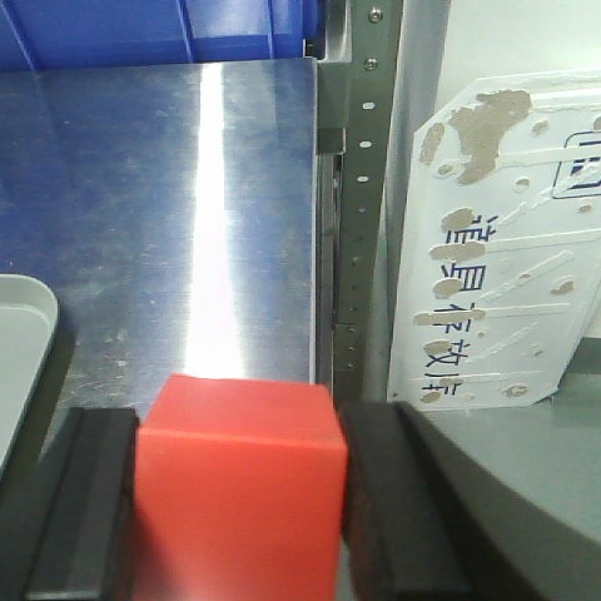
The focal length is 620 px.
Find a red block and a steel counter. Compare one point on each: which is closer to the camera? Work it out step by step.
Red block: pixel (241, 481), depth: about 9.7 cm
Steel counter: pixel (152, 188), depth: about 40.7 cm
Depths: 9.7 < 40.7
Answer: red block
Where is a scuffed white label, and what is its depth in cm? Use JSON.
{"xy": [513, 251], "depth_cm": 87.7}
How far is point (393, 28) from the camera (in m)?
0.611
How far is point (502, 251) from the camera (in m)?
0.877
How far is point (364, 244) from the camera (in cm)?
82.9
